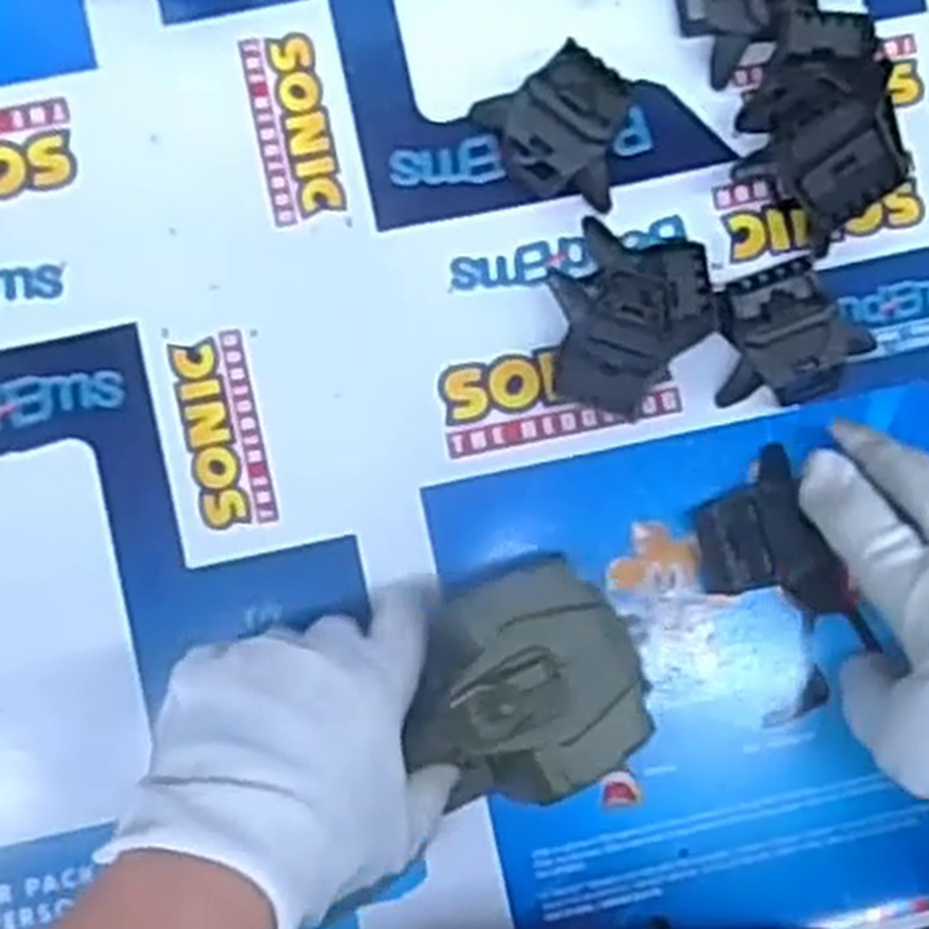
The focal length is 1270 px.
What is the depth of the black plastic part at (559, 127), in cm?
51.9
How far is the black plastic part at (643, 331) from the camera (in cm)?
51.4
